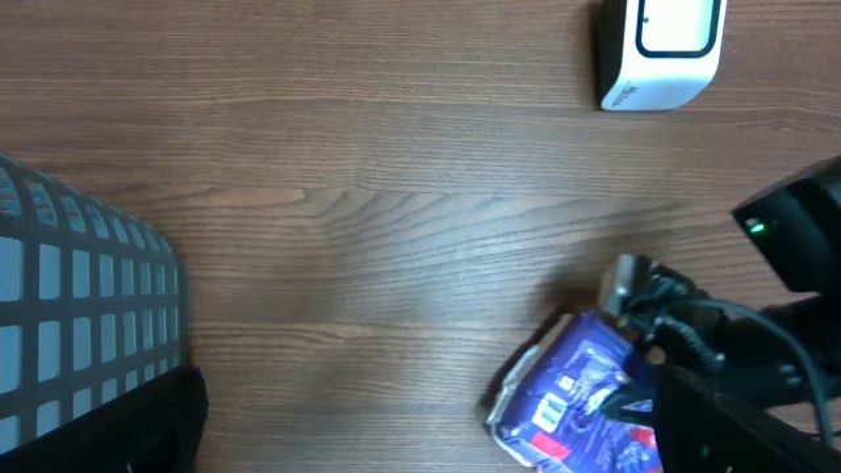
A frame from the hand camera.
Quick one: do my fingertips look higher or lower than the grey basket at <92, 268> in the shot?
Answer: lower
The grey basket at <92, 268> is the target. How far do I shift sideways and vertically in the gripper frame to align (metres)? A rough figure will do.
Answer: 0.18 m left, 0.04 m down
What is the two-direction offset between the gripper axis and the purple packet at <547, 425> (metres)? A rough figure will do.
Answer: 0.10 m right, 0.20 m down
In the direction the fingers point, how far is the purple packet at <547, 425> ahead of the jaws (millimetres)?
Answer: 161 mm
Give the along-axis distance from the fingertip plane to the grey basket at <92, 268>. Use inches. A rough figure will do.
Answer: 5 in
